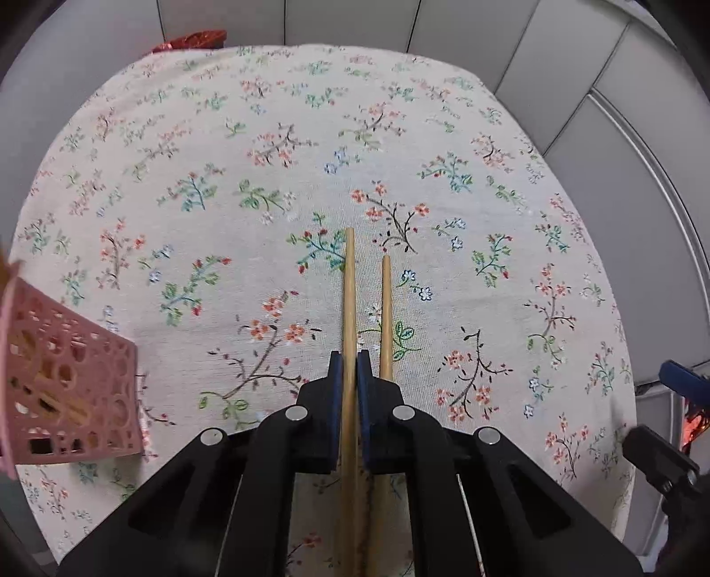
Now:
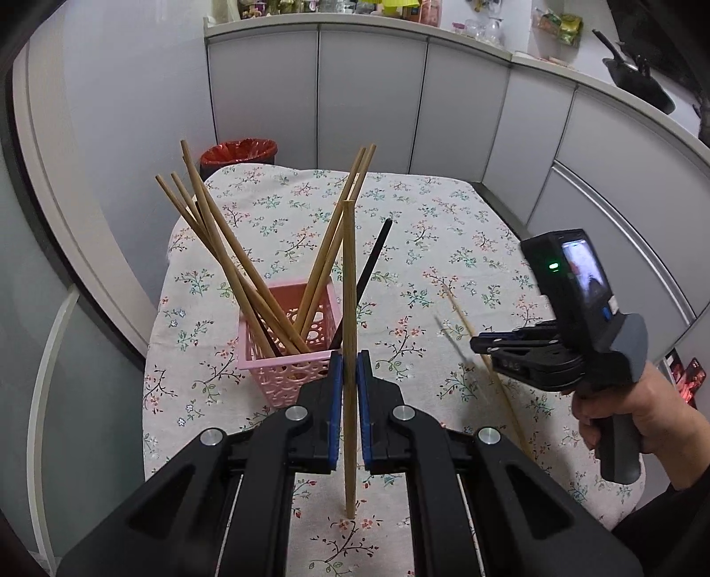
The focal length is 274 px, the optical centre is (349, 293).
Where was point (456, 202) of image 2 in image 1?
[451, 89]
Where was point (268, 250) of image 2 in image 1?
[117, 169]
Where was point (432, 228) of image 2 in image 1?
[397, 115]
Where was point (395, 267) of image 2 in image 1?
[300, 176]
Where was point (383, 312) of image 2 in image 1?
[239, 279]
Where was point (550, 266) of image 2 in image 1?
moved
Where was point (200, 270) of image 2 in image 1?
[46, 215]
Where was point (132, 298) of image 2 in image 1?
out of view
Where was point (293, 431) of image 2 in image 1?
on the gripper
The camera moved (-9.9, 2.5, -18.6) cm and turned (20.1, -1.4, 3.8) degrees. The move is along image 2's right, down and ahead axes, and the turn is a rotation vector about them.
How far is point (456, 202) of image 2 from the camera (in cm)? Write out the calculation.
In image 1: (451, 89)
Lens distortion: too large to triangulate
Depth ≈ 51.6 cm
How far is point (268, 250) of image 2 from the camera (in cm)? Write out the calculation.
In image 1: (117, 169)
Lens distortion: too large to triangulate
Depth ≈ 38.3 cm
